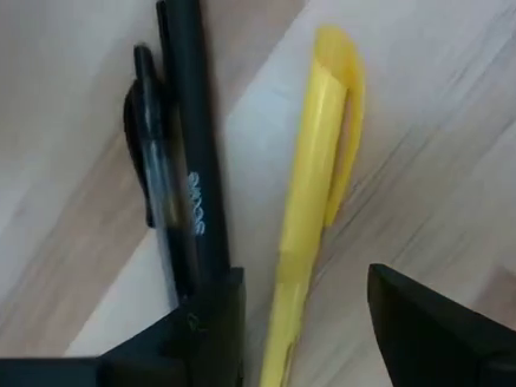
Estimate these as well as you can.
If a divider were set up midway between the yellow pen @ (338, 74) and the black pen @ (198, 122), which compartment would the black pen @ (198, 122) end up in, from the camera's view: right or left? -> left
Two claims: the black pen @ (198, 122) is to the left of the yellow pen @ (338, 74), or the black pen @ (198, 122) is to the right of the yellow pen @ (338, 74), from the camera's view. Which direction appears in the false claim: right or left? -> right
